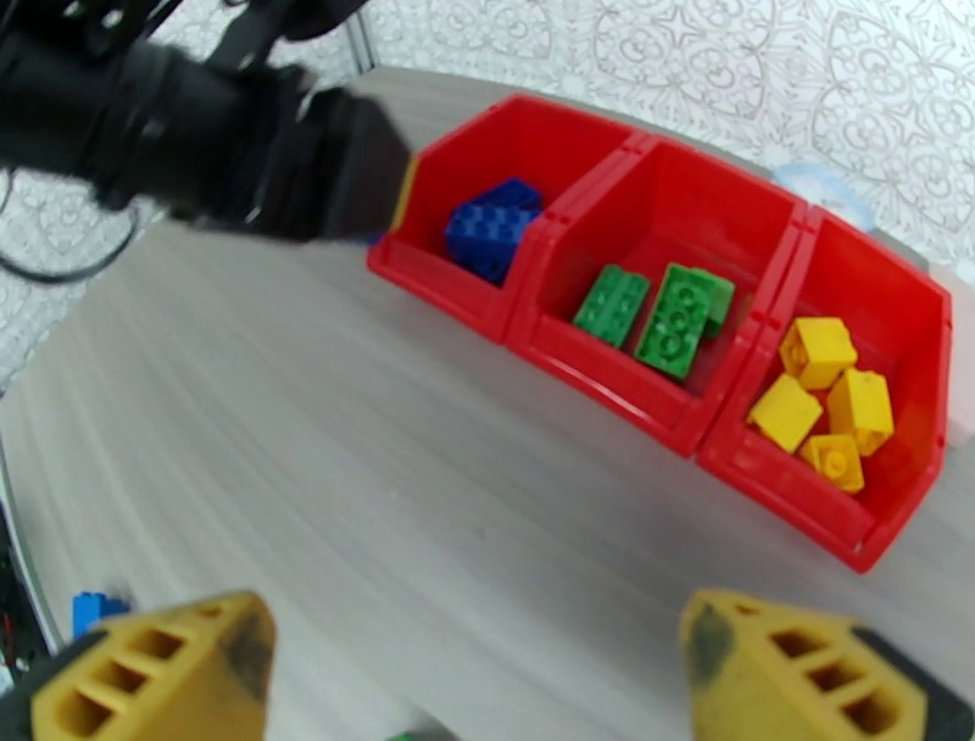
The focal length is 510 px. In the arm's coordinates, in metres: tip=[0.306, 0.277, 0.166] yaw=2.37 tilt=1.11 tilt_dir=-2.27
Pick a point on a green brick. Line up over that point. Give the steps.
Green brick: at (611, 307)
Spot straight below the gripper: (534, 662)
Error right in the picture ≈ 0.056 m
Error up in the picture ≈ 0.194 m
Picture right, in the arm's axes = (cos(yaw), sin(yaw)) = (cos(2.37), sin(2.37)) = (-0.717, 0.697)
Picture up, in the arm's axes = (-sin(yaw), cos(yaw)) = (-0.697, -0.717)
Move = error right * picture right + error up * picture up = 0.056 * (-0.717, 0.697) + 0.194 * (-0.697, -0.717) = (-0.175, -0.100) m
New position = tip + move = (0.306, 0.277) + (-0.175, -0.100) = (0.131, 0.177) m
Length of the move = sqrt((-0.175)^2 + (-0.100)^2) = 0.202 m
Lined up before the move (within 0.02 m)? 0.202 >= 0.02, so no
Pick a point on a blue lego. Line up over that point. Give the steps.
Blue lego: at (89, 606)
Spot straight below the gripper: (534, 662)
Error right in the picture ≈ -0.270 m
Error up in the picture ≈ -0.006 m, ignoring height (the point only appears above the landing spot because of the viewpoint)
Picture right, in the arm's axes = (cos(yaw), sin(yaw)) = (cos(2.37), sin(2.37)) = (-0.717, 0.697)
Picture up, in the arm's axes = (-sin(yaw), cos(yaw)) = (-0.697, -0.717)
Move = error right * picture right + error up * picture up = -0.270 * (-0.717, 0.697) + (-0.006) * (-0.697, -0.717) = (0.198, -0.184) m
New position = tip + move = (0.306, 0.277) + (0.198, -0.184) = (0.504, 0.093) m
Length of the move = sqrt(0.198^2 + (-0.184)^2) = 0.270 m
Lined up before the move (within 0.02 m)? 0.270 >= 0.02, so no
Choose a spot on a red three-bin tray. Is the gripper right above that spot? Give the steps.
Red three-bin tray: at (638, 201)
Spot straight below the gripper: (534, 662)
Error right in the picture ≈ 0.087 m
Error up in the picture ≈ 0.265 m
Picture right, in the arm's axes = (cos(yaw), sin(yaw)) = (cos(2.37), sin(2.37)) = (-0.717, 0.697)
Picture up, in the arm's axes = (-sin(yaw), cos(yaw)) = (-0.697, -0.717)
Move = error right * picture right + error up * picture up = 0.087 * (-0.717, 0.697) + 0.265 * (-0.697, -0.717) = (-0.247, -0.129) m
New position = tip + move = (0.306, 0.277) + (-0.247, -0.129) = (0.059, 0.148) m
Length of the move = sqrt((-0.247)^2 + (-0.129)^2) = 0.279 m
Lined up (within 0.02 m)? 0.279 >= 0.02, so no
